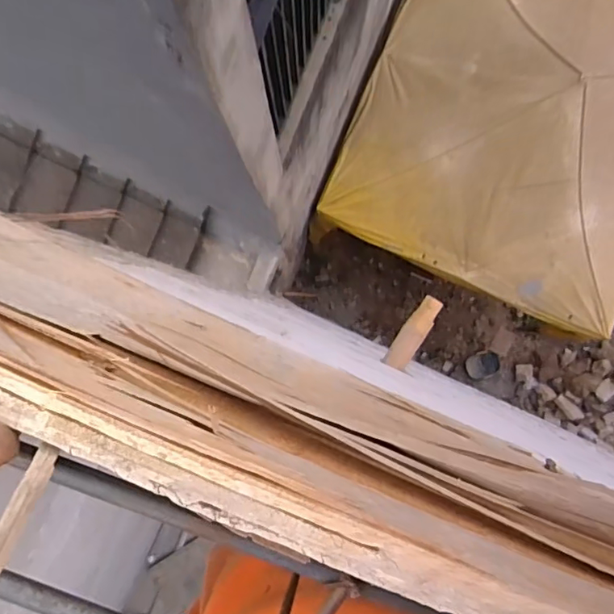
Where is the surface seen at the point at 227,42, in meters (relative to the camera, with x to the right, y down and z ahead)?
(-0.161, -0.529, 1.191)

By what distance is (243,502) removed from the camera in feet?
0.445

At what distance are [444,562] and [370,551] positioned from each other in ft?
0.064

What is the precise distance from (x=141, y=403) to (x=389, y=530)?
2.99 inches

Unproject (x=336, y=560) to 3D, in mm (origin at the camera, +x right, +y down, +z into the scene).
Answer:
(8, 68, 135)

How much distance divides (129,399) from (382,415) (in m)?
0.174

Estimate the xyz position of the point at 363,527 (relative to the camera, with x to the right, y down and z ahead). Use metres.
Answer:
(0.015, 0.059, 0.135)

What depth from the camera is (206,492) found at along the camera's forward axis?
136 mm

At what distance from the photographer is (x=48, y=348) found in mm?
162

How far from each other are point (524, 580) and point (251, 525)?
77 mm

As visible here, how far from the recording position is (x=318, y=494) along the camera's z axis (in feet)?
0.455

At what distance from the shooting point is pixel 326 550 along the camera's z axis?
0.135m

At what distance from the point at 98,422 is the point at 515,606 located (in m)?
0.120

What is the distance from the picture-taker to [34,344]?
0.159 m

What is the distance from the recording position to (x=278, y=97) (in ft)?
7.801

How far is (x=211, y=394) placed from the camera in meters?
0.186

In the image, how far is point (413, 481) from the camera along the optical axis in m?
0.179
